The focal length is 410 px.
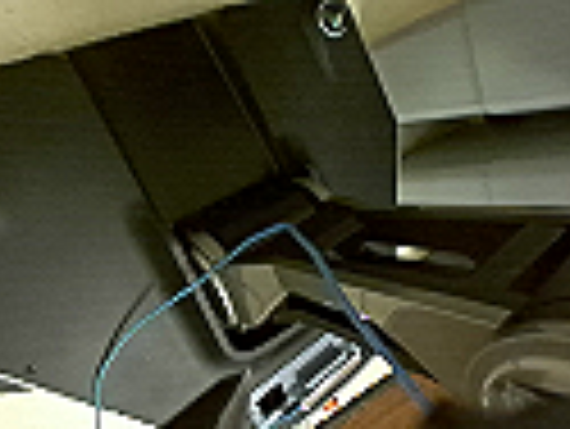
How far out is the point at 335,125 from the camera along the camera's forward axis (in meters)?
0.620

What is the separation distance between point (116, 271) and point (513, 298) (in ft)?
1.326

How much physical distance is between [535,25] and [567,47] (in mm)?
60

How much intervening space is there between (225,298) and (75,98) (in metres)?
0.271

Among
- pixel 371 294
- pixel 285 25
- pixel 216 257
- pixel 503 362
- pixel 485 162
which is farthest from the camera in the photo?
pixel 485 162

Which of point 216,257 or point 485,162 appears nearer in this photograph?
point 216,257

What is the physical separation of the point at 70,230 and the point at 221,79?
0.903ft

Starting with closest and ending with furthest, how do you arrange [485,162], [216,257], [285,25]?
[216,257], [285,25], [485,162]

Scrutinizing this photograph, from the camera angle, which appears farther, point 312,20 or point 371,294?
point 312,20

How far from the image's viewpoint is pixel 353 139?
635 mm

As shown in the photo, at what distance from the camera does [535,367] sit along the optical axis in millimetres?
142

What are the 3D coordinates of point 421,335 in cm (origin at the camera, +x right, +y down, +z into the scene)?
(7.8, 6.9, 23.0)

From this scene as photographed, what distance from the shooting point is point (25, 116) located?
0.442 metres

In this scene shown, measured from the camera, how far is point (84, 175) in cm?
46.0

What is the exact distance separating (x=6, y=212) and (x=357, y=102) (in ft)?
1.569

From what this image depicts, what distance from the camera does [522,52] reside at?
0.634 m

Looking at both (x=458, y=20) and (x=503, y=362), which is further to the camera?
(x=458, y=20)

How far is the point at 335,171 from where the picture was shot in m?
0.616

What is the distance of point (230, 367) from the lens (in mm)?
504

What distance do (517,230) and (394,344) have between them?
0.334ft

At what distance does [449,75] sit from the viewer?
30.30 inches

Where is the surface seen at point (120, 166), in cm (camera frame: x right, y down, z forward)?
(-18.2, -5.4, 47.4)

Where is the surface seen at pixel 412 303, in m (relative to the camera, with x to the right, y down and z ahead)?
(0.072, 0.050, 0.229)
